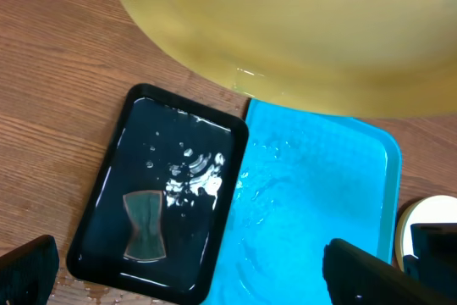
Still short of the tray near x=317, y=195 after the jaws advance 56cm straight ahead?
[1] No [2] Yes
1
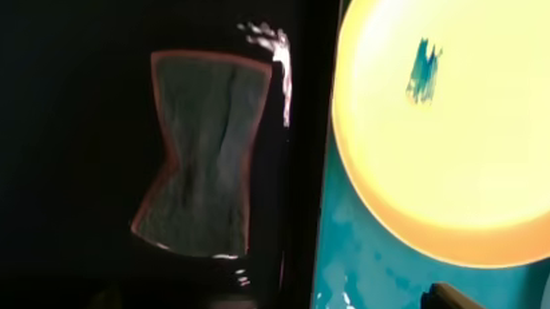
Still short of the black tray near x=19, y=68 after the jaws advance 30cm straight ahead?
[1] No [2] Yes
1
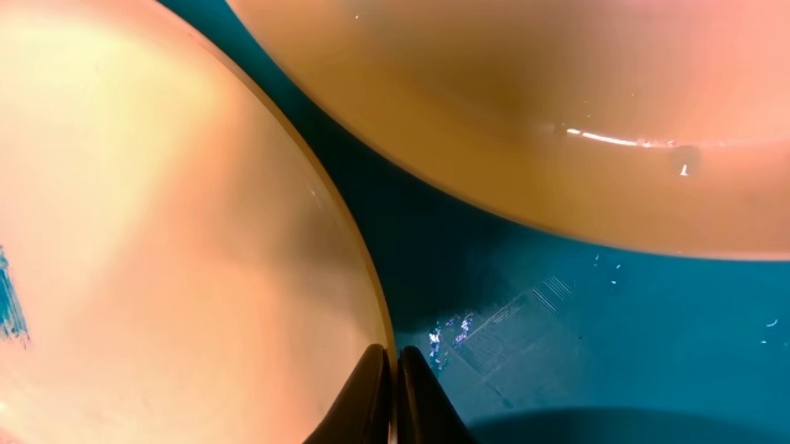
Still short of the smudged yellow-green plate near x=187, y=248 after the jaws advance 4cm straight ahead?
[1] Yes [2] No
2
